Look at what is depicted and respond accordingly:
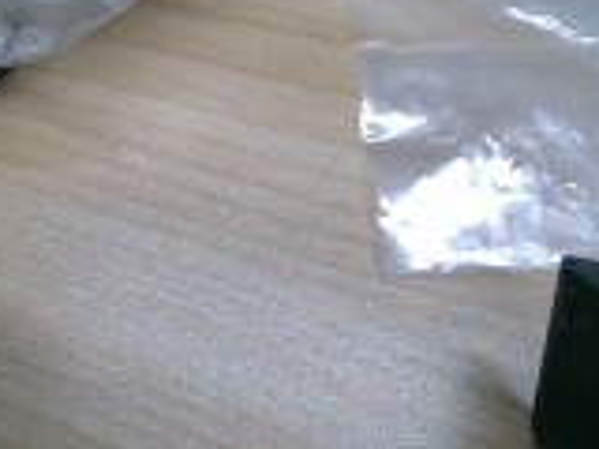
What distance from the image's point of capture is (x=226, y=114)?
126mm

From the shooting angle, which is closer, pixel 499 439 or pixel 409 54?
pixel 499 439

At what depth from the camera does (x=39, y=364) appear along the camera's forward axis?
3.99 inches

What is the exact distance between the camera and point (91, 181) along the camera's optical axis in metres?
0.117

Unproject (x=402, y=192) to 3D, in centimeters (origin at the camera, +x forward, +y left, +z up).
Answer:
(12.3, -1.4, 0.4)

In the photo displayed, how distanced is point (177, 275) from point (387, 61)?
0.166 feet

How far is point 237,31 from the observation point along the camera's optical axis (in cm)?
13.5

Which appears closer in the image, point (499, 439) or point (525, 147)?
point (499, 439)

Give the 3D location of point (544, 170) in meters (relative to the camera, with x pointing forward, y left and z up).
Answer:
(0.128, -0.035, 0.008)

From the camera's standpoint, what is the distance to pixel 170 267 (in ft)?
0.366

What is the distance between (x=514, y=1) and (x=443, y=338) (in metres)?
0.062

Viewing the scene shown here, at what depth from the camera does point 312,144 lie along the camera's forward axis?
4.95 inches

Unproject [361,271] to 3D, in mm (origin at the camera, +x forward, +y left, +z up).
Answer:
(116, -8, -7)

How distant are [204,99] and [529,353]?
6.0 cm

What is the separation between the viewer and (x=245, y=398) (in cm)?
10.4

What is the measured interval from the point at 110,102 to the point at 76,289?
32 mm

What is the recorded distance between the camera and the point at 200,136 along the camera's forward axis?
123 mm

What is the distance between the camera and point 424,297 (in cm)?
11.5

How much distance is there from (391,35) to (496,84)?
0.018 metres

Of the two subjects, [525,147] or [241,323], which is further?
[525,147]
